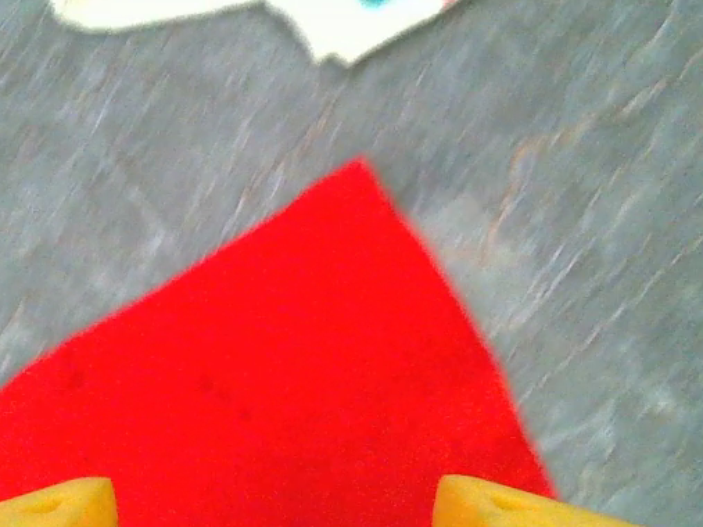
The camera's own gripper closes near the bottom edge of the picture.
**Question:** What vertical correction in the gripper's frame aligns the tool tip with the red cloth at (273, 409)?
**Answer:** 0.034 m down

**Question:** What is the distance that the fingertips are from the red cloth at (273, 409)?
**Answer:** 0.077 m

